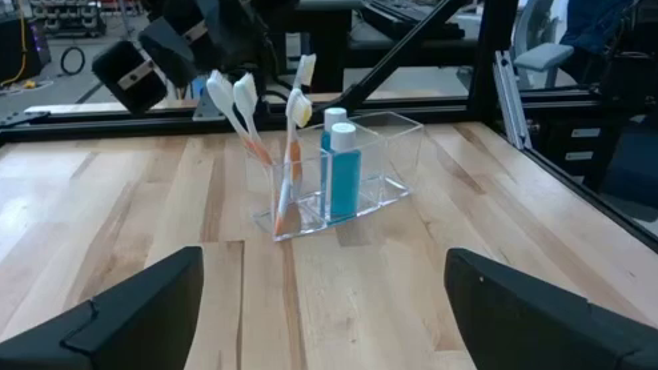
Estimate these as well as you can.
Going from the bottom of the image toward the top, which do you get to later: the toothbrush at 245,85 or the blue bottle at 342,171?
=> the toothbrush
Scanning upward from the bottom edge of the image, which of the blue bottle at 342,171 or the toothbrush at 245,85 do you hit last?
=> the toothbrush
